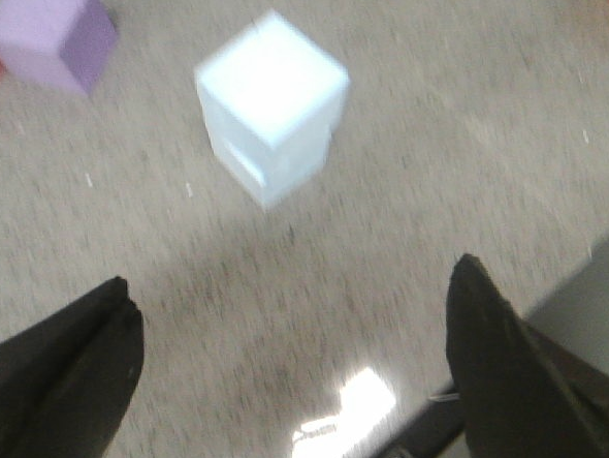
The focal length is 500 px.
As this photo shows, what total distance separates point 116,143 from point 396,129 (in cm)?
21.6

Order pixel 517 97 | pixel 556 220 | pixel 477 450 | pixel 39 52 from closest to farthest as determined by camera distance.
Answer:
pixel 477 450, pixel 39 52, pixel 556 220, pixel 517 97

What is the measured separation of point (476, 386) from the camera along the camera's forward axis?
0.097 meters

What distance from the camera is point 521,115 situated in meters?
0.406

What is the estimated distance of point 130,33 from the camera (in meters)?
0.408

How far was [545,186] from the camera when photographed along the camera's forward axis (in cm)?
38.9

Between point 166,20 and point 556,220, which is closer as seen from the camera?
point 556,220

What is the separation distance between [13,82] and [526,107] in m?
0.405

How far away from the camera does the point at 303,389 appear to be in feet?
1.115

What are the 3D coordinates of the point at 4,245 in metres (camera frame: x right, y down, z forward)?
(-0.207, 0.011, 0.355)

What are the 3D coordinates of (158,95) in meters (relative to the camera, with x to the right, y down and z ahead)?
(-0.114, -0.104, 0.394)

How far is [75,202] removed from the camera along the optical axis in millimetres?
366

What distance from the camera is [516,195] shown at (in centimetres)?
38.6

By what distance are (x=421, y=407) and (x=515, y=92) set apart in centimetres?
25.8

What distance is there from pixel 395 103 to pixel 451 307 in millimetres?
317

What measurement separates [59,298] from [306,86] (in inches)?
8.68

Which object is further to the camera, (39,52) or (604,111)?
(604,111)

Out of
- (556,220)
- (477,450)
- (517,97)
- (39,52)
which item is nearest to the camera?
(477,450)

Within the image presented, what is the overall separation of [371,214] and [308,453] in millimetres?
166

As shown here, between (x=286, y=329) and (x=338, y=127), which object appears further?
(x=338, y=127)

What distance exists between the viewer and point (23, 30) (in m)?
0.337

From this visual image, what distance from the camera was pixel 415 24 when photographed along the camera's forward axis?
0.426 metres

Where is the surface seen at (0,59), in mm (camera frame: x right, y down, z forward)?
(-220, -123, 365)
